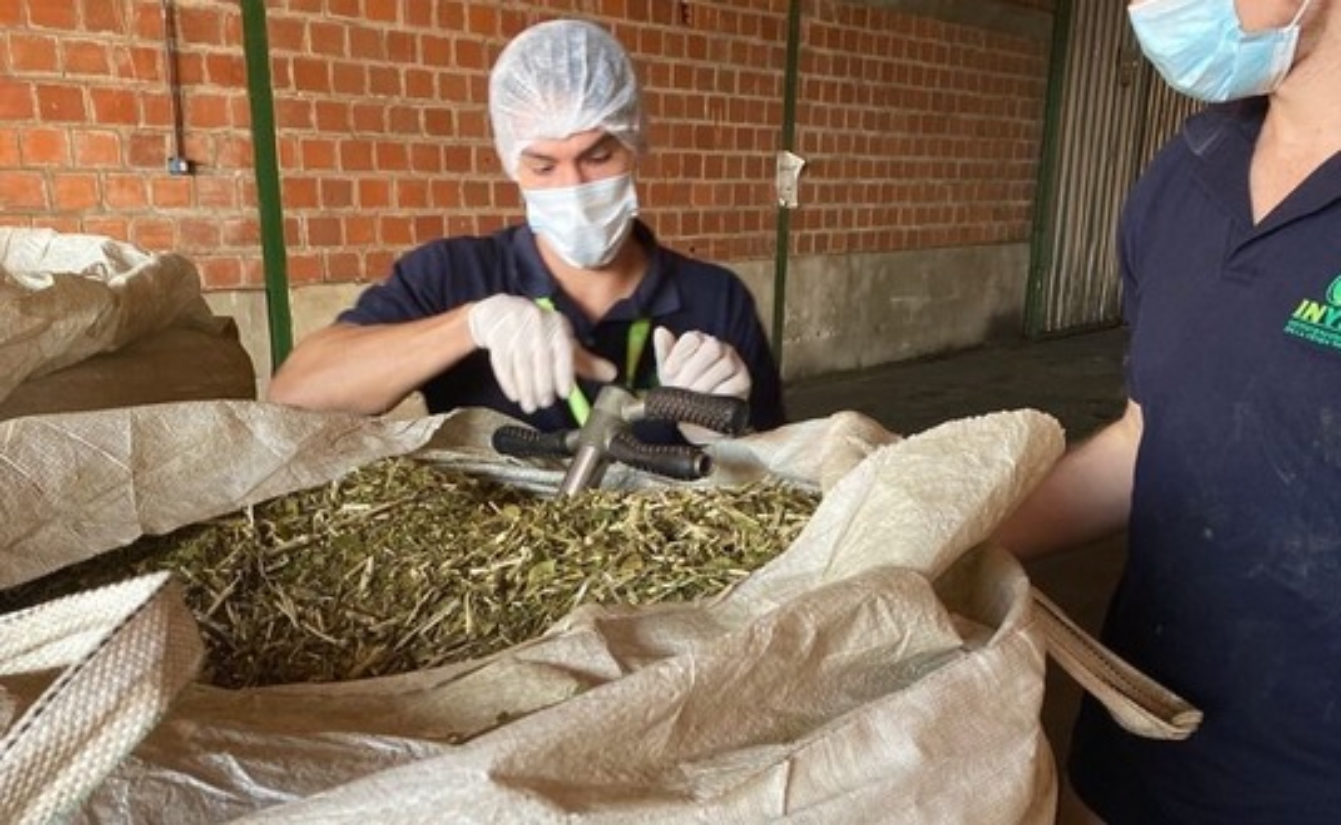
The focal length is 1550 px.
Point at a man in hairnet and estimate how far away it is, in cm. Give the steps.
Pixel: (550, 277)
Edge pixels: (279, 402), (635, 216)
Size in pixels = sqrt((635 - 279)^2 + (402 - 216)^2) = 402 px
True size: about 54.0 cm
Depth = focal length * true size / size in pixels = 1550 * 54.0 / 402 = 208.2 cm
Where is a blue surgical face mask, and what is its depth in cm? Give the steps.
Pixel: (585, 219)
Edge pixels: (527, 221), (635, 214)
Size in pixels = sqrt((635 - 527)^2 + (221 - 214)^2) = 108 px
True size: about 14.6 cm
Depth = focal length * true size / size in pixels = 1550 * 14.6 / 108 = 209.5 cm
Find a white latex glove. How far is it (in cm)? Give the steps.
Pixel: (532, 349)
Edge pixels: (472, 307), (610, 379)
Size in pixels = sqrt((610 - 472)^2 + (379 - 307)^2) = 156 px
True size: about 17.5 cm
Depth = focal length * true size / size in pixels = 1550 * 17.5 / 156 = 173.9 cm
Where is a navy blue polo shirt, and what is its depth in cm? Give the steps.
Pixel: (605, 337)
Edge pixels: (359, 297), (765, 342)
Size in pixels = sqrt((765 - 359)^2 + (342 - 297)^2) = 408 px
True size: about 56.5 cm
Depth = focal length * true size / size in pixels = 1550 * 56.5 / 408 = 214.6 cm
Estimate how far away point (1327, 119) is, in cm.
153.1
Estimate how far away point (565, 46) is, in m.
2.083
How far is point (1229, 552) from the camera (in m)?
1.519
